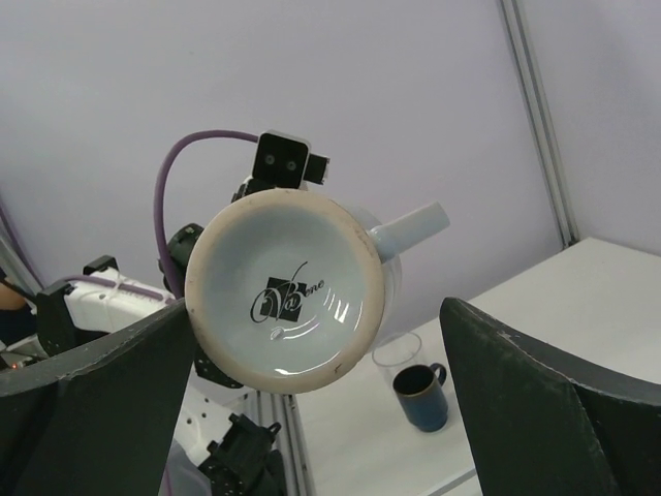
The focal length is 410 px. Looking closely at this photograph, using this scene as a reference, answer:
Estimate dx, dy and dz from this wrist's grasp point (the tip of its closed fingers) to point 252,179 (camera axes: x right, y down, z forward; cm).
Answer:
(-5.4, -7.3, 15.0)

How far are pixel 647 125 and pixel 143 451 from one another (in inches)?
31.50

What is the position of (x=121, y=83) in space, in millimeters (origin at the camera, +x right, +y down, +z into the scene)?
(-352, -283, 674)

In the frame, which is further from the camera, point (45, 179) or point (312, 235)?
point (45, 179)

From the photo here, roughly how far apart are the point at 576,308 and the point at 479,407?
685mm

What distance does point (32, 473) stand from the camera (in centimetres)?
6.7

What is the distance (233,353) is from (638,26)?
74.3cm

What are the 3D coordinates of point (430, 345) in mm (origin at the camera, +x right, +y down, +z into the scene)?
(187, 177, 760)

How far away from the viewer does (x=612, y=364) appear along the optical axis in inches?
21.89

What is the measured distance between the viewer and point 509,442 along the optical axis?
3.72 inches

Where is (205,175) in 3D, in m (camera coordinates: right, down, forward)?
(-0.229, -0.139, 0.737)

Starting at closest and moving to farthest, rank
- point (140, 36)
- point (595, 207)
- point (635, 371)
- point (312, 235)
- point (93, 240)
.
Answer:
point (312, 235) → point (635, 371) → point (140, 36) → point (93, 240) → point (595, 207)

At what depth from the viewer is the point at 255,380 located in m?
0.126

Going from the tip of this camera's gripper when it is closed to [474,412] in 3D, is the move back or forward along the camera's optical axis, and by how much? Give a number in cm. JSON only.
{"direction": "back", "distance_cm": 3.2}

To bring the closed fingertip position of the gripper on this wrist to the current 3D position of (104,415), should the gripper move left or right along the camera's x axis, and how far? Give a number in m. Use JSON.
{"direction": "left", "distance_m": 0.045}

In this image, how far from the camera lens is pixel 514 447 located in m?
0.092

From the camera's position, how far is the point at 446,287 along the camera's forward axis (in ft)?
2.933

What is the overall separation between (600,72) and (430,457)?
2.182ft

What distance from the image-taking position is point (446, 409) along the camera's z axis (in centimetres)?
58.2

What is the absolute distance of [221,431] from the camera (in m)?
0.515

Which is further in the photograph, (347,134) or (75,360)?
(347,134)

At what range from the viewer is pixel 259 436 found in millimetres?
537

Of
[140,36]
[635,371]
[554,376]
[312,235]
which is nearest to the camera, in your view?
[554,376]

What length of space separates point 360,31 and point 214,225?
71.8cm

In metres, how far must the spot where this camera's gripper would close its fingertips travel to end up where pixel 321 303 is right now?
0.018

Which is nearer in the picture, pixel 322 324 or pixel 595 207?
pixel 322 324

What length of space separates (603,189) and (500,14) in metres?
0.389
